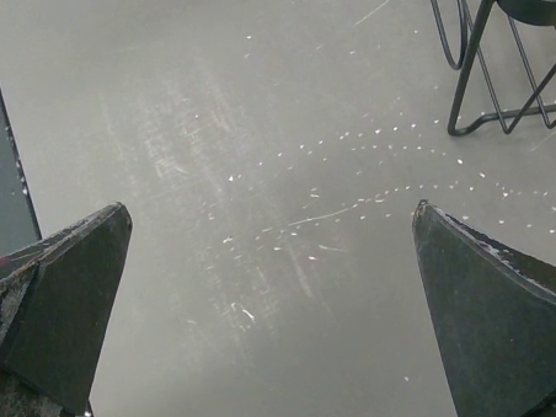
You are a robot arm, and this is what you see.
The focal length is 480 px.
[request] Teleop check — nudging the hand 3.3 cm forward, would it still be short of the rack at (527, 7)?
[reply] Yes.
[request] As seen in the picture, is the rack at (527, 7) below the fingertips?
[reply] No.
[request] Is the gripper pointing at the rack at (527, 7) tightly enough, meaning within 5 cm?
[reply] No.
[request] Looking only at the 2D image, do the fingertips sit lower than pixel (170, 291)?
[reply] No.
